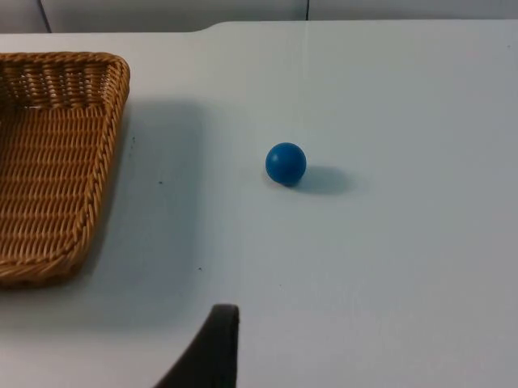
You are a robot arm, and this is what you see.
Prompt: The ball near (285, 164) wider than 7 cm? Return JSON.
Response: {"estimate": false}

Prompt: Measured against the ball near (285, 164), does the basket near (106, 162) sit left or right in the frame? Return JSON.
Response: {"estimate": "left"}

